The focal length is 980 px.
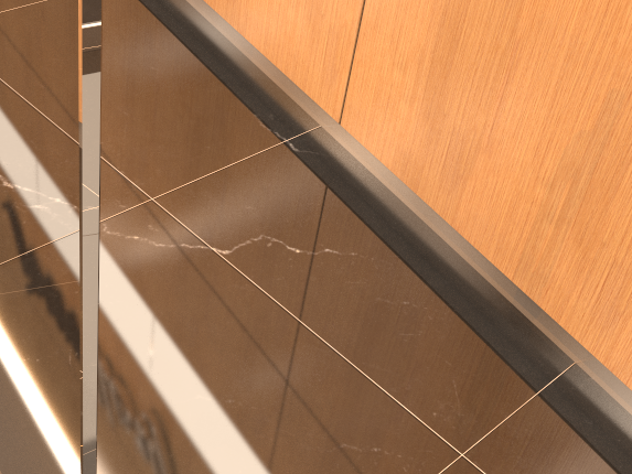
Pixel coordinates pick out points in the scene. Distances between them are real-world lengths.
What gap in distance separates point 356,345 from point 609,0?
0.87 meters

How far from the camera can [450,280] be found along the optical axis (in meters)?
2.37

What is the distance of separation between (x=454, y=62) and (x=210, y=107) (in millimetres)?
852

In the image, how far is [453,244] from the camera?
246 cm

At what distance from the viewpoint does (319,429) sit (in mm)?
1950

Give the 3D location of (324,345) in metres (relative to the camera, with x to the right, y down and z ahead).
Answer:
(0.02, 0.24, 2.13)

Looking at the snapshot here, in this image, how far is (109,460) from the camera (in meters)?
1.81

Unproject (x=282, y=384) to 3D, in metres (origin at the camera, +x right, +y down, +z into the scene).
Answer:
(-0.07, 0.31, 2.03)

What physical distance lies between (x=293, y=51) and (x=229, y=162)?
0.38 metres

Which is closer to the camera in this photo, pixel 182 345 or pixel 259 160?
pixel 182 345

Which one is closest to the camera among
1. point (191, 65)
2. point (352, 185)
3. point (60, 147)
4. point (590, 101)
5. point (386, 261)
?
point (60, 147)

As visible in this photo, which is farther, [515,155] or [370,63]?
[370,63]

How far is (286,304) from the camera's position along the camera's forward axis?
2.21 m

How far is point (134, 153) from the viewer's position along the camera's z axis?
2567 mm

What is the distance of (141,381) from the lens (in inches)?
77.6

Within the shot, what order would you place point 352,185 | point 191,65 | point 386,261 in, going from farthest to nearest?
point 191,65
point 352,185
point 386,261

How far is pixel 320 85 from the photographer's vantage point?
2.66 meters

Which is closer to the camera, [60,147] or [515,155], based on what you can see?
[60,147]

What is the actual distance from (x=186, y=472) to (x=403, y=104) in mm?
1055

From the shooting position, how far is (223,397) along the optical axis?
1.98 m

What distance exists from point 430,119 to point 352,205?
342 mm

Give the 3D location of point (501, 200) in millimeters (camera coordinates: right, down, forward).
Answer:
(412, -82, 2194)

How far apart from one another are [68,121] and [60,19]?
89mm
